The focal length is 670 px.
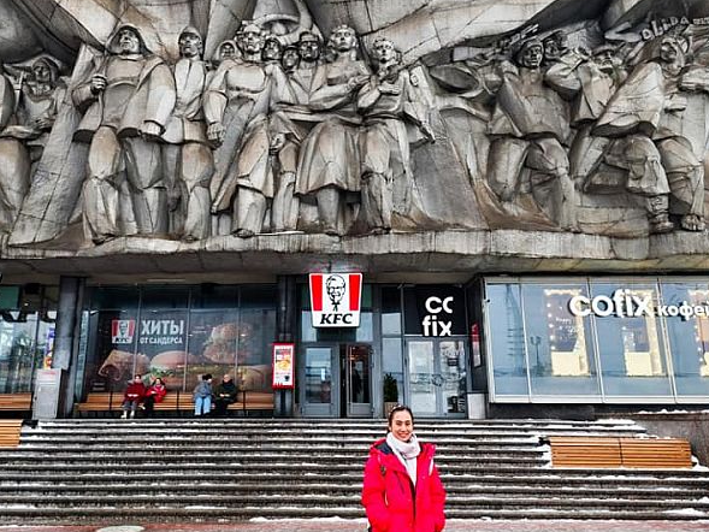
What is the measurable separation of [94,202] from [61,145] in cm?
237

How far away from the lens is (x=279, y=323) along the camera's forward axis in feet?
61.8

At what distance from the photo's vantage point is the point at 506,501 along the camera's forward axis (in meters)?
10.9

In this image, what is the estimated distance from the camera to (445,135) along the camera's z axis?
17755 millimetres

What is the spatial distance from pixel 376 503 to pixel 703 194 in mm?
16648

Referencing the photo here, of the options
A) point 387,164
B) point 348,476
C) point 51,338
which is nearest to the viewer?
point 348,476

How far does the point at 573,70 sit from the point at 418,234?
6.26 m

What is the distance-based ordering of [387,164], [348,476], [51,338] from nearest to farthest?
1. [348,476]
2. [387,164]
3. [51,338]

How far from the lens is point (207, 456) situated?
1248 centimetres

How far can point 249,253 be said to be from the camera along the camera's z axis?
1701 cm

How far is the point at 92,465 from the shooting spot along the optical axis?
12.1 metres

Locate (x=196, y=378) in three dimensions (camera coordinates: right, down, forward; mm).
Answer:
(-4872, 3465, 20493)

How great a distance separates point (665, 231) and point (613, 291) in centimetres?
235

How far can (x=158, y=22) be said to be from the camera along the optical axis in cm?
1767

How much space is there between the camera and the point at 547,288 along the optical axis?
1901 cm

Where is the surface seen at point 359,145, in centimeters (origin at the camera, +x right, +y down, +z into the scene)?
(12, -310, 1695)

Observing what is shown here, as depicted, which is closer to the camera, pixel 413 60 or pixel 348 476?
pixel 348 476

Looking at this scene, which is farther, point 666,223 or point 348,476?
point 666,223

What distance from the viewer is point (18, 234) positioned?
1709 centimetres

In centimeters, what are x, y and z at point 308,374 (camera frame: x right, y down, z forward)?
(-137, 322, 1990)

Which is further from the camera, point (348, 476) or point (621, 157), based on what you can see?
point (621, 157)

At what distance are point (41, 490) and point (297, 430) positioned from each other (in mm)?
5121

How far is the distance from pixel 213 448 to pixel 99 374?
364 inches
